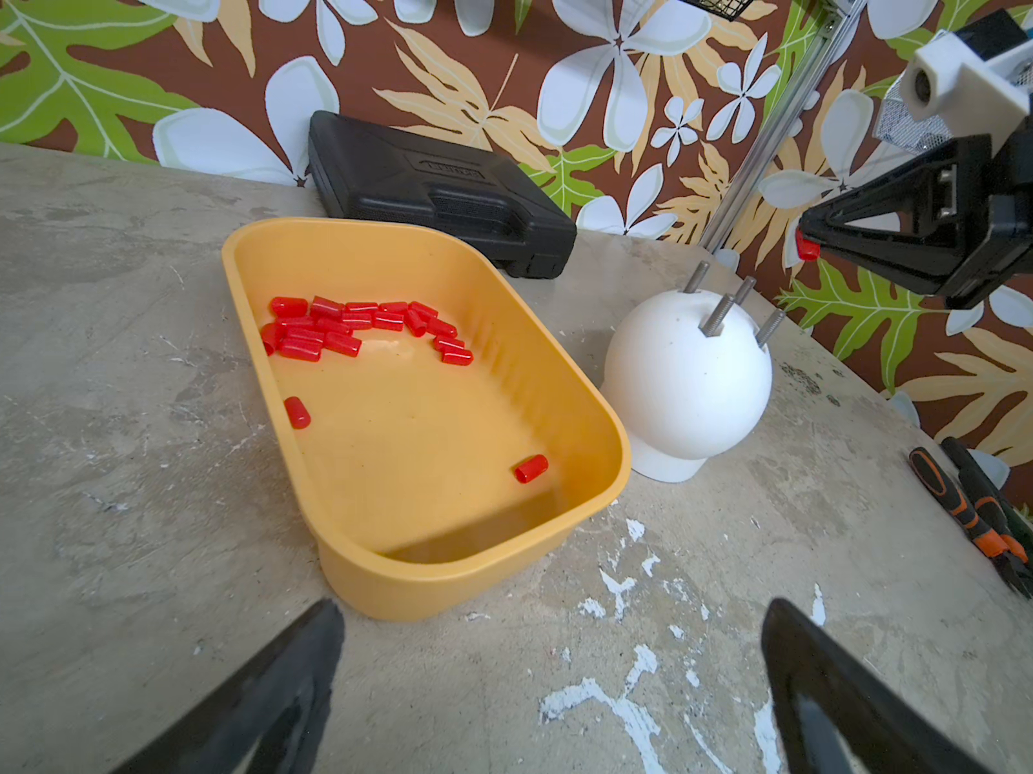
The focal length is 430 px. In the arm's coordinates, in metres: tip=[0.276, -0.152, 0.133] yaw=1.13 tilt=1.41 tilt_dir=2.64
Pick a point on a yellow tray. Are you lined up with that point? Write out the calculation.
Yellow tray: pixel (426, 522)
Spot straight below the gripper: below the picture
Error right in the picture ≈ -0.033 m
Error up in the picture ≈ 0.097 m
Picture right, in the arm's axes = (cos(yaw), sin(yaw)) = (cos(1.13), sin(1.13)) = (0.427, 0.904)
Picture up, in the arm's axes = (-sin(yaw), cos(yaw)) = (-0.904, 0.427)
Move = error right × picture right + error up × picture up = -0.033 × (0.427, 0.904) + 0.097 × (-0.904, 0.427) = (-0.102, 0.012) m
Target = tip + move = (0.276, -0.152) + (-0.102, 0.012) = (0.174, -0.140) m
Distance to move = √((-0.102)² + 0.012²) = 0.103 m
Lined up (within 0.02 m)? 0.103 ≥ 0.02, so no
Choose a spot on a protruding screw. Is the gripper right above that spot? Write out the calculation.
Protruding screw: pixel (710, 326)
Spot straight below the gripper: below the picture
Error right in the picture ≈ 0.104 m
Error up in the picture ≈ 0.194 m
Picture right, in the arm's axes = (cos(yaw), sin(yaw)) = (cos(1.13), sin(1.13)) = (0.427, 0.904)
Picture up, in the arm's axes = (-sin(yaw), cos(yaw)) = (-0.904, 0.427)
Move = error right × picture right + error up × picture up = 0.104 × (0.427, 0.904) + 0.194 × (-0.904, 0.427) = (-0.131, 0.177) m
Target = tip + move = (0.276, -0.152) + (-0.131, 0.177) = (0.145, 0.025) m
Distance to move = √((-0.131)² + 0.177²) = 0.220 m
Lined up (within 0.02 m)? 0.220 ≥ 0.02, so no
